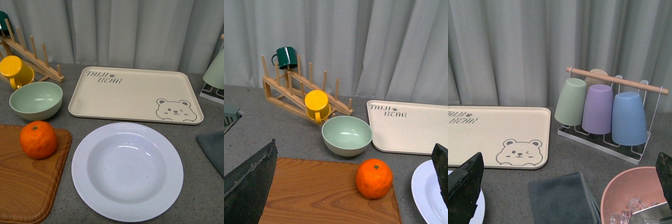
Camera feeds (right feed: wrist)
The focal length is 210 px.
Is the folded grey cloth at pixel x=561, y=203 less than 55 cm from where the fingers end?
yes
